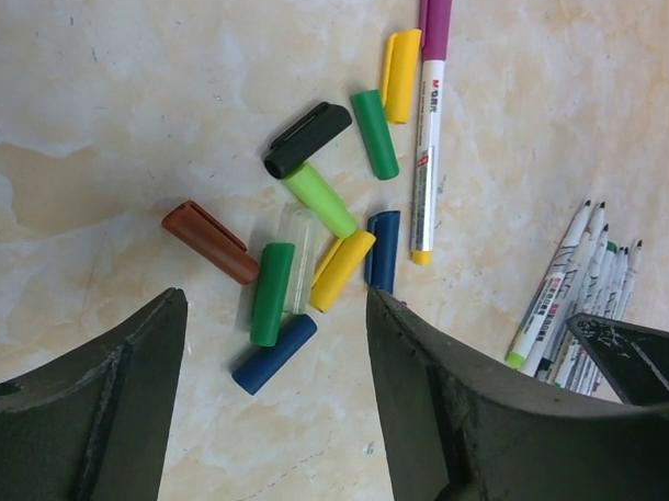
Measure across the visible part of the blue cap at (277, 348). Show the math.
Actual size ≈ 4.1 cm
Edges: (240, 386), (309, 317)
Apparent size = sqrt((309 - 240)^2 + (386 - 317)^2) = 98 px
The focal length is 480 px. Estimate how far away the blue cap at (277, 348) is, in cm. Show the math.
Distance from the camera = focal length * actual size / apparent size = 480 * 4.1 / 98 = 20.1 cm
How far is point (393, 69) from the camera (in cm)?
21.3
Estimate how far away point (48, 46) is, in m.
0.142
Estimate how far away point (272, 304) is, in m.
0.186
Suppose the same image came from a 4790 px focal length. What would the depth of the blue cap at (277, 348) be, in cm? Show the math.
Distance from the camera = focal length * actual size / apparent size = 4790 * 4.1 / 98 = 200.4 cm
